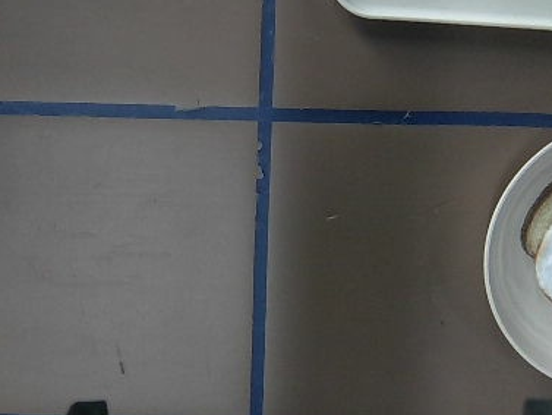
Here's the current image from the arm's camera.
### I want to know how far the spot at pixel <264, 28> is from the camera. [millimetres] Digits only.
469

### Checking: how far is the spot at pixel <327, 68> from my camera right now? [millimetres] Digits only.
475

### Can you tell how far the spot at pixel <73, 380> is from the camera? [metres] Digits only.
0.517

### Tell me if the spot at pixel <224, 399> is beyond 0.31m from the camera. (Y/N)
Y.

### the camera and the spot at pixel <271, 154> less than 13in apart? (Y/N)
N.

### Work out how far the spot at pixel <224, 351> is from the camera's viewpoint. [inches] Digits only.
20.3

